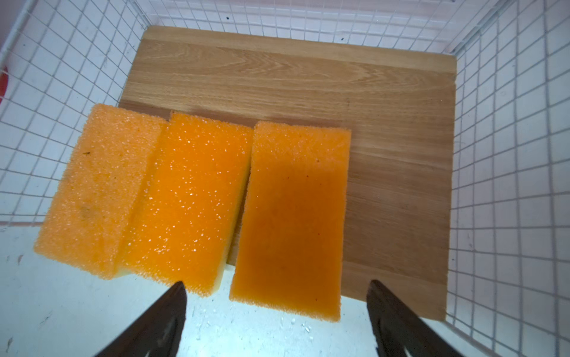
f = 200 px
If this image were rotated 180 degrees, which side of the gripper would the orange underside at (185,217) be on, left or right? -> Right
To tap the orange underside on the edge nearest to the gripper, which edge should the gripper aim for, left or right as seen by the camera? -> Right
